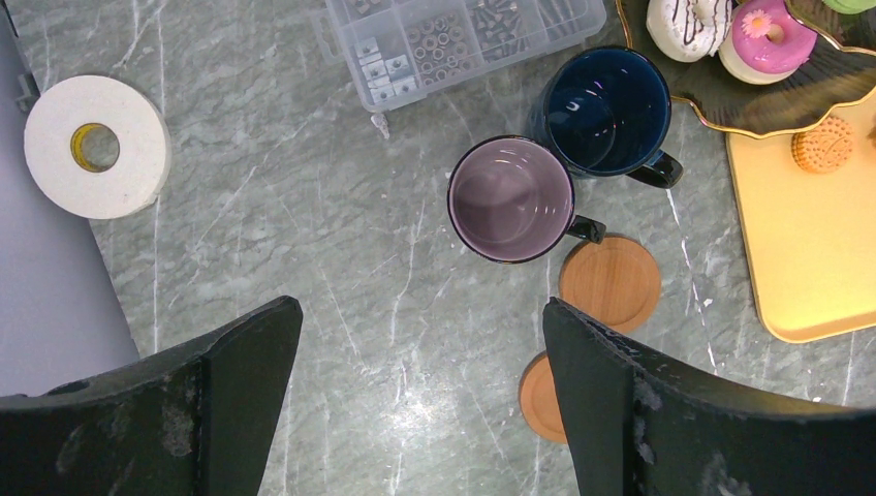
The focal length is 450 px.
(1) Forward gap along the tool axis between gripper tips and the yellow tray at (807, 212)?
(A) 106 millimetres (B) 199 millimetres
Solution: (B) 199 millimetres
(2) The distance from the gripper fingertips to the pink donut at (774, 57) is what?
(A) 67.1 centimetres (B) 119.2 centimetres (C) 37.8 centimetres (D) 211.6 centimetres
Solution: (C) 37.8 centimetres
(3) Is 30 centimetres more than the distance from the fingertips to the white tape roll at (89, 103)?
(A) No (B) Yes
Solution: (A) No
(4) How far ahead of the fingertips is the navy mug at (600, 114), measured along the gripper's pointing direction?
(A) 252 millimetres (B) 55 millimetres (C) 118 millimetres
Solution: (A) 252 millimetres
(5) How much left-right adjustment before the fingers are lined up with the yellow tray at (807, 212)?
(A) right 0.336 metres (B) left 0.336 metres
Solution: (A) right 0.336 metres
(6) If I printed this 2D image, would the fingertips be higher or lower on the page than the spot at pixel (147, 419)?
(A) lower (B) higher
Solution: (B) higher
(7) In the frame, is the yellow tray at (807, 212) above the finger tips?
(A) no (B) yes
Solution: (B) yes
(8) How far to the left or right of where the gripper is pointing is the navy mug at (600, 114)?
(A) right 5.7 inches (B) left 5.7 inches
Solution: (A) right 5.7 inches
